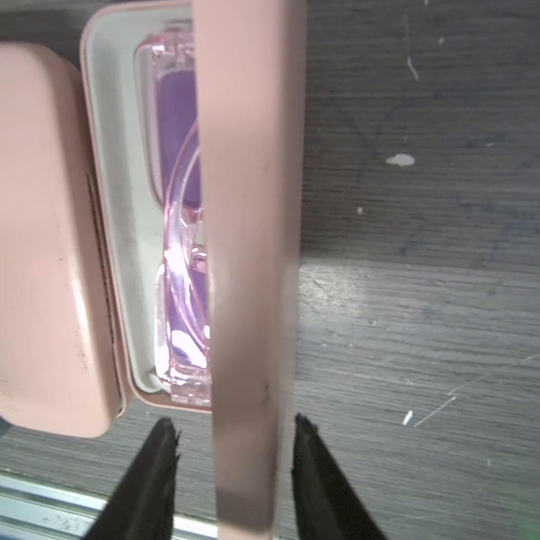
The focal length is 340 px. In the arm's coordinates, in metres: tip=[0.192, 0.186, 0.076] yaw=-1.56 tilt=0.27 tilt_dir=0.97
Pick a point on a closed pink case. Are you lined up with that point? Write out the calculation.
Closed pink case: pixel (5, 230)
Going straight down, the gripper lands at: (244, 433)
Offset right in the picture ≈ -0.105 m
Offset up in the picture ≈ 0.038 m
Picture right, in the arm's axes = (cos(yaw), sin(yaw)) = (cos(-1.56), sin(-1.56)) = (0.011, -1.000)
Picture up, in the arm's axes = (-sin(yaw), cos(yaw)) = (1.000, 0.011)
Move = offset right * picture right + offset up * picture up = -0.105 * (0.011, -1.000) + 0.038 * (1.000, 0.011) = (0.037, 0.105) m
New position = tip + move = (0.192, 0.186) + (0.037, 0.105) = (0.229, 0.291) m
Distance to move = sqrt(0.037^2 + 0.105^2) = 0.111 m
Lined up (within 0.02 m)? 0.111 >= 0.02, so no
